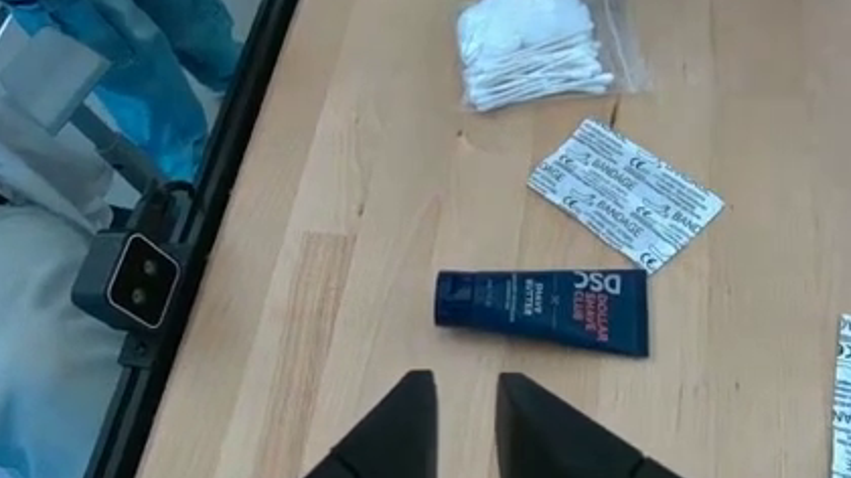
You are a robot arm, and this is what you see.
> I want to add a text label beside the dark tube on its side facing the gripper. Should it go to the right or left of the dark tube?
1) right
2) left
2
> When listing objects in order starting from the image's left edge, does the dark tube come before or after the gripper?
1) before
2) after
2
